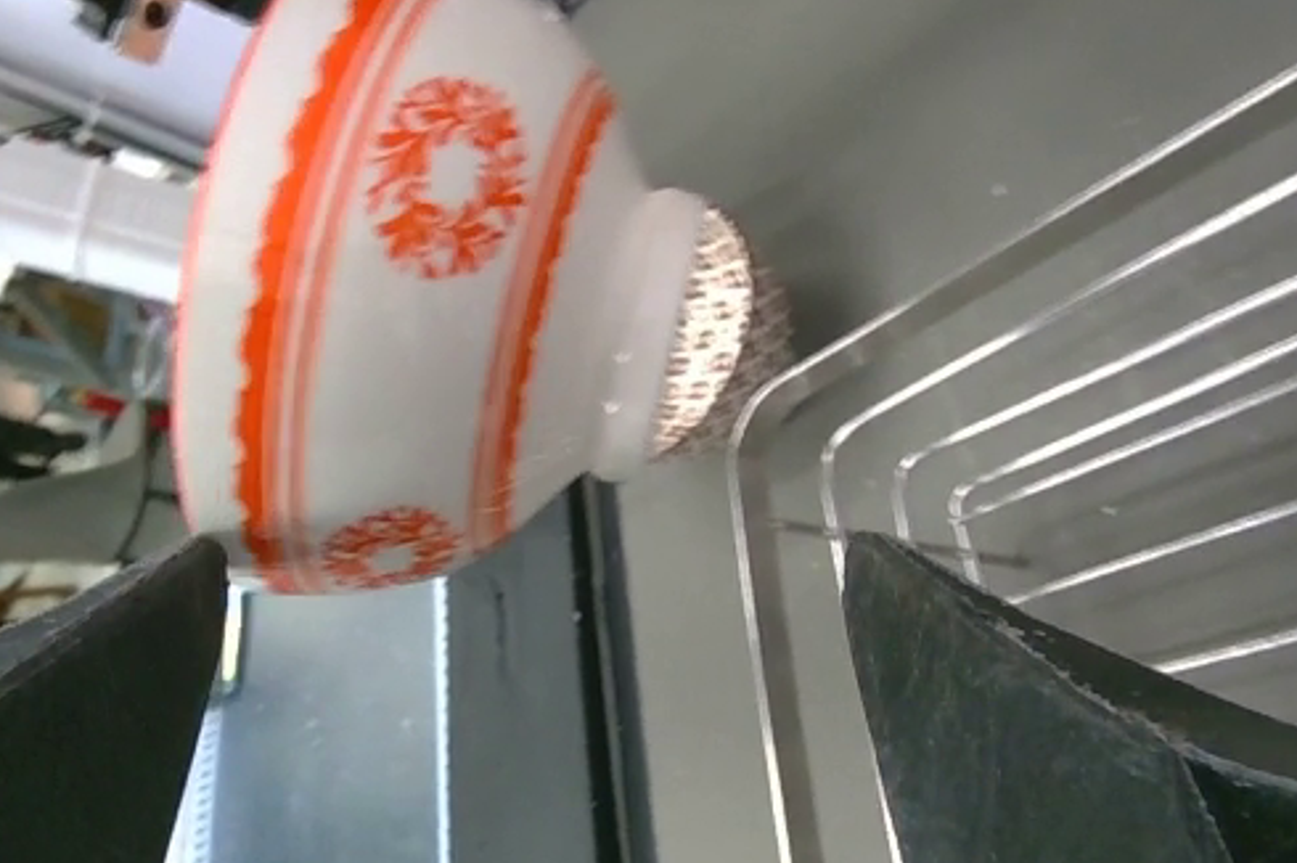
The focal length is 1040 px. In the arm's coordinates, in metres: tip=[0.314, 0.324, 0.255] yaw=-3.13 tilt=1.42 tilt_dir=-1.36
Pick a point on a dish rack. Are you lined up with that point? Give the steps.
Dish rack: at (1136, 419)
Spot straight below the gripper: (1205, 724)
Offset right in the picture ≈ 0.003 m
Offset up in the picture ≈ 0.092 m
Picture right, in the arm's axes = (cos(yaw), sin(yaw)) = (cos(-3.13), sin(-3.13)) = (-1.000, -0.012)
Picture up, in the arm's axes = (-sin(yaw), cos(yaw)) = (0.012, -1.000)
Move = offset right · picture right + offset up · picture up = 0.003 · (-1.000, -0.012) + 0.092 · (0.012, -1.000) = (-0.002, -0.092) m
Goal = tip + move = (0.314, 0.324) + (-0.002, -0.092) = (0.312, 0.232) m
Distance to move = √((-0.002)² + (-0.092)²) = 0.092 m
Lined up (within 0.02 m)? 0.092 ≥ 0.02, so no
